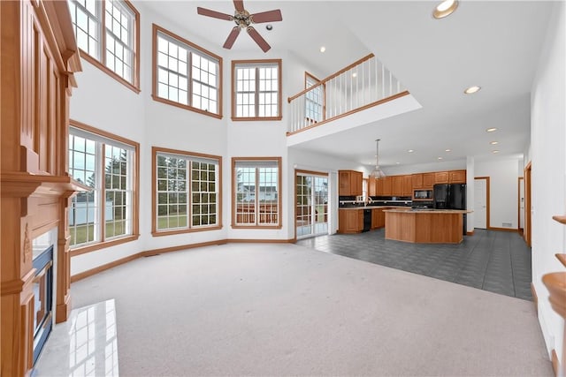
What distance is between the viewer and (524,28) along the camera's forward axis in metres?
1.87

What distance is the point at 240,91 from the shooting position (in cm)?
622

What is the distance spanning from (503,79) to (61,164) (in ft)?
15.2

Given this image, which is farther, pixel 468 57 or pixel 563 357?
pixel 468 57

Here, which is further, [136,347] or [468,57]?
[468,57]

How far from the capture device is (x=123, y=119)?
417 centimetres

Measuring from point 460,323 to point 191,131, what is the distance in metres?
5.62

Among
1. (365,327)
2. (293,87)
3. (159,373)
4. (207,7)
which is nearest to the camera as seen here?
(159,373)

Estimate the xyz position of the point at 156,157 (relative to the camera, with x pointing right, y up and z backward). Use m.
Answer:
(-2.63, 0.64, -4.85)

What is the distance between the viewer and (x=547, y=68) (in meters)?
1.94

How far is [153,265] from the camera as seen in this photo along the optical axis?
4117 millimetres

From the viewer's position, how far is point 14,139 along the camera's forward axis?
967mm

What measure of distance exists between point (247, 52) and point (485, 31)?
5.42 meters

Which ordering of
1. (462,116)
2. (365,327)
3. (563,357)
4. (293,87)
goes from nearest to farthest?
(563,357) → (365,327) → (462,116) → (293,87)

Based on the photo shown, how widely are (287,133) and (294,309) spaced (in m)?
4.44

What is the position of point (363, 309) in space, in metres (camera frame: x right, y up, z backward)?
(0.88, -1.32, -2.54)

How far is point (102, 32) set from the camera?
3.81m

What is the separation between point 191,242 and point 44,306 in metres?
3.52

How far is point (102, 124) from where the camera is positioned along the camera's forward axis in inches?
146

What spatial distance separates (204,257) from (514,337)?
174 inches

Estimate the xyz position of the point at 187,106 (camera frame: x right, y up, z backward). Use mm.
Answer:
(-2174, 1881, -5344)

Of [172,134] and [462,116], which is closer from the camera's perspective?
[462,116]

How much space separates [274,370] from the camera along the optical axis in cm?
167
